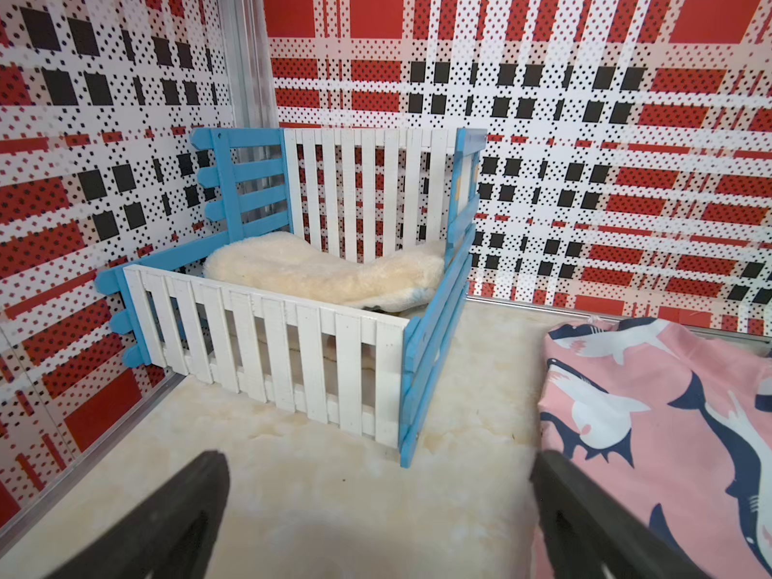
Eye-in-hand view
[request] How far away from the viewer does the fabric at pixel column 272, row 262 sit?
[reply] It's roughly 387 mm from the lens.
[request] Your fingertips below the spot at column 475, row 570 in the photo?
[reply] No.
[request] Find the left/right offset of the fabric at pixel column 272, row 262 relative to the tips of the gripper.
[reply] Approximately 122 mm to the left.
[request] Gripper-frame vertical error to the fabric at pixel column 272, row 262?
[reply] The gripper should go 63 mm down.
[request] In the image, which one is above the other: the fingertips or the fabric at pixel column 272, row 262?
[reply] The fabric at pixel column 272, row 262 appears above the fingertips in the image.
